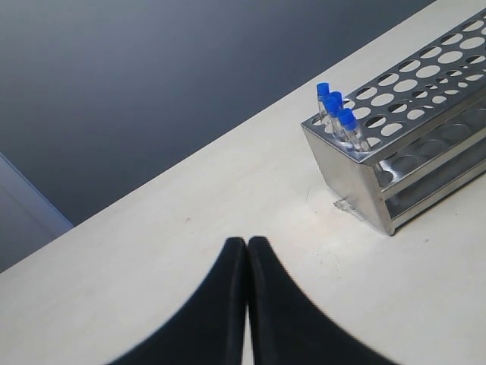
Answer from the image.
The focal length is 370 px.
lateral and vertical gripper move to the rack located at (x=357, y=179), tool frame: Right by 10cm, then down by 6cm
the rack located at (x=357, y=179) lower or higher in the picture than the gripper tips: Higher
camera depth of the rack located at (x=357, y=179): 34cm
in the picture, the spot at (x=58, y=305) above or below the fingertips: Below
